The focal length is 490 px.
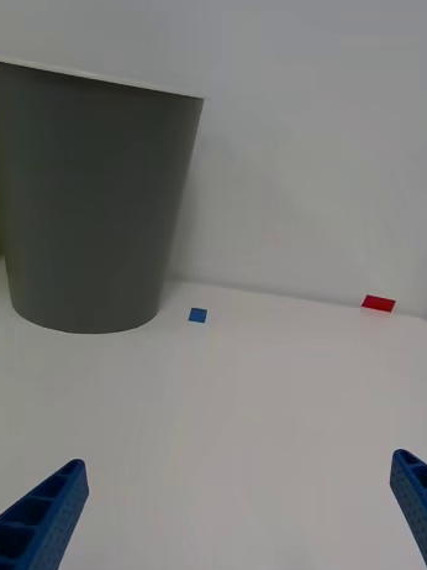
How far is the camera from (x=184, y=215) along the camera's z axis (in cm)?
63.4

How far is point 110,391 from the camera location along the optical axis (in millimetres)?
395

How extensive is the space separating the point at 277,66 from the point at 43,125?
289 mm

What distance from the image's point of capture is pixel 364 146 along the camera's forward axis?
593mm

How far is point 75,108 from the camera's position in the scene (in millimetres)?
387

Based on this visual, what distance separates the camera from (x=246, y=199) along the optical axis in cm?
62.2

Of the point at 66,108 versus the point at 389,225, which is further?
the point at 389,225

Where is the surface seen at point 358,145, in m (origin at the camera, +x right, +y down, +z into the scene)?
(0.175, -0.167, 0.592)

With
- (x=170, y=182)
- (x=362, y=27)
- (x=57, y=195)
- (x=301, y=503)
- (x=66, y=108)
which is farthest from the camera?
(x=362, y=27)

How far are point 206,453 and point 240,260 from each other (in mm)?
352

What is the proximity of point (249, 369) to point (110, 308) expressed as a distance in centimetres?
14.8

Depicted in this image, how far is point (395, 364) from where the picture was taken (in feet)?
1.717

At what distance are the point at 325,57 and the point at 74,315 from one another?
0.392 metres

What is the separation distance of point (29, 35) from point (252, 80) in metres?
0.248

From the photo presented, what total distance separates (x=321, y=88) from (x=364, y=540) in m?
0.479

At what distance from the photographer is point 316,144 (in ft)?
1.946

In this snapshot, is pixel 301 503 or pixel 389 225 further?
pixel 389 225

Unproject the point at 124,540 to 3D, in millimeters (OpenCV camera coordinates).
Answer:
(-50, 143, 260)

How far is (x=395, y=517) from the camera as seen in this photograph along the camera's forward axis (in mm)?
303

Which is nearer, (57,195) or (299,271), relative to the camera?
(57,195)

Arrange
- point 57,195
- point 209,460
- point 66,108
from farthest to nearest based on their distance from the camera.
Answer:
point 57,195, point 66,108, point 209,460

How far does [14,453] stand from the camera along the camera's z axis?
31.3 cm

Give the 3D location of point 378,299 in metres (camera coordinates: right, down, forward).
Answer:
(0.231, 0.021, 0.671)
